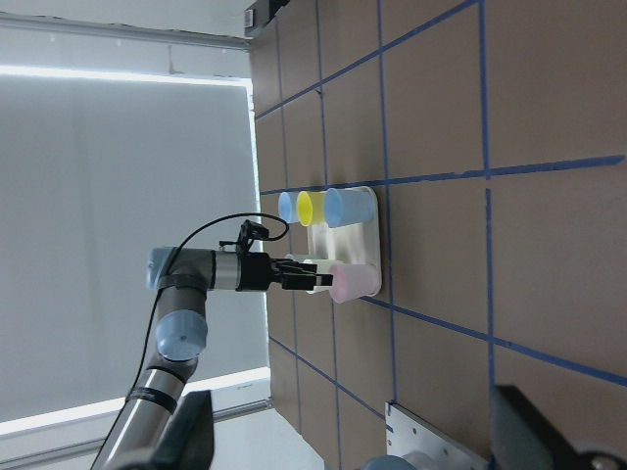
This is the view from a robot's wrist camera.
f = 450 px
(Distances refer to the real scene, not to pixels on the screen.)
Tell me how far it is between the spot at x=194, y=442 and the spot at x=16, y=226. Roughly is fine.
177 centimeters.

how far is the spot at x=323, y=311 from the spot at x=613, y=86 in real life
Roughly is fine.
81 centimeters.

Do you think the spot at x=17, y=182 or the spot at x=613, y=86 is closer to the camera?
The spot at x=613, y=86.

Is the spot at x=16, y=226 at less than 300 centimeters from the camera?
Yes.

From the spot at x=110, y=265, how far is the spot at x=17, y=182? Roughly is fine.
42 centimeters.

